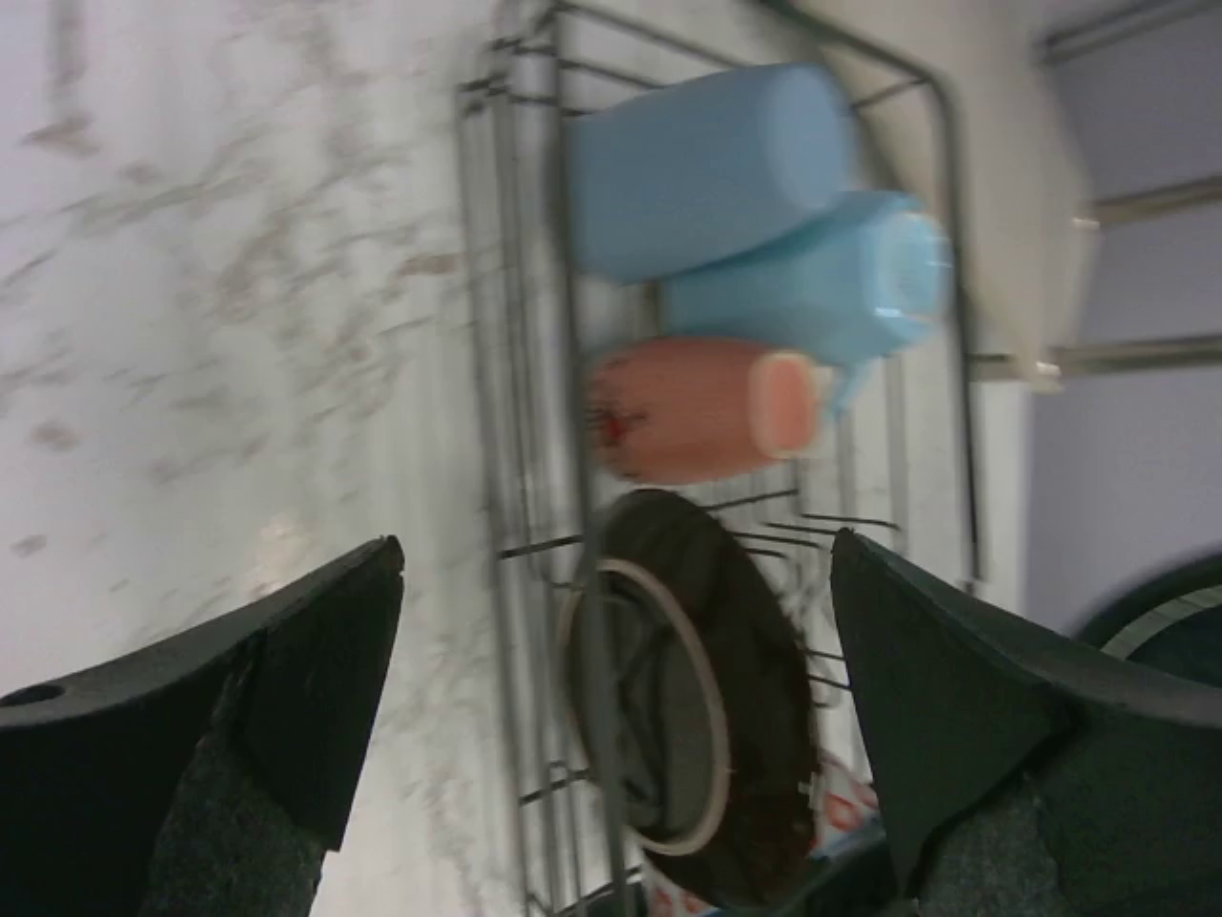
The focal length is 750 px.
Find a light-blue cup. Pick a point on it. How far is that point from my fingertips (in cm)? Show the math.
Where the fingertips would meet: at (613, 555), depth ≈ 14.9 cm
Light-blue cup: at (694, 172), depth ≈ 28.0 cm
Ahead = object depth - fingertip depth = 28.0 - 14.9 = 13.1 cm
Right of the fingertips ≈ 2.9 cm
Down from the fingertips ≈ -12.7 cm
Total distance = sqrt(ahead^2 + right^2 + down^2) = sqrt(13.1^2 + 2.9^2 + (-12.7)^2) = 18.5 cm
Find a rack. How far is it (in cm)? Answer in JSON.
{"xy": [596, 52], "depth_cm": 36.9}
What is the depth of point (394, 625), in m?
0.146
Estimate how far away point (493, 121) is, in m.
0.332
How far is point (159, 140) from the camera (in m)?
0.247
